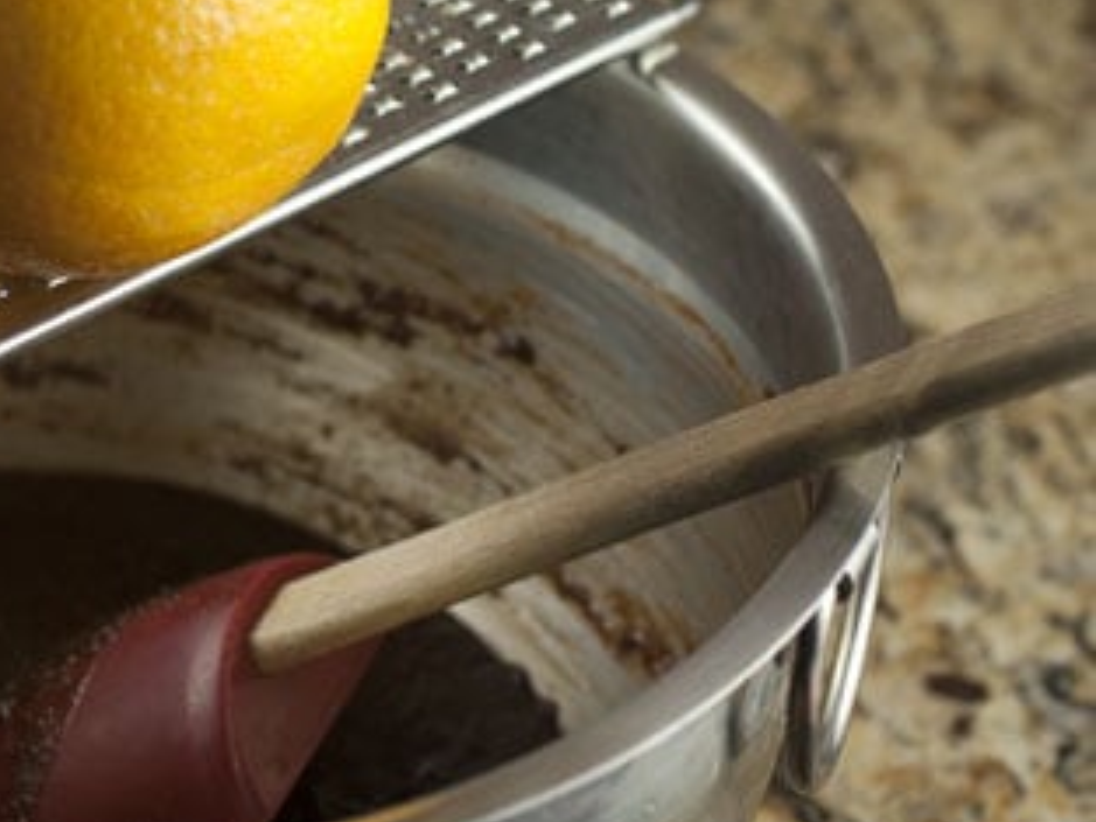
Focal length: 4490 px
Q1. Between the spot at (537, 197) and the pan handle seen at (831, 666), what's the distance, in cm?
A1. Roughly 12.9 cm.

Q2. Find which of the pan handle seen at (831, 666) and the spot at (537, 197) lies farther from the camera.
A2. The spot at (537, 197).

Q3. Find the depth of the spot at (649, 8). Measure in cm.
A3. Roughly 68.0 cm.

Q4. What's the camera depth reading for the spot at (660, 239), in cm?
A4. Roughly 67.1 cm.

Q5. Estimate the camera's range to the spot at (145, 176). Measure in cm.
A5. Roughly 59.0 cm.

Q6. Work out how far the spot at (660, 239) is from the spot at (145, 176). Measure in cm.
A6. Roughly 11.3 cm.

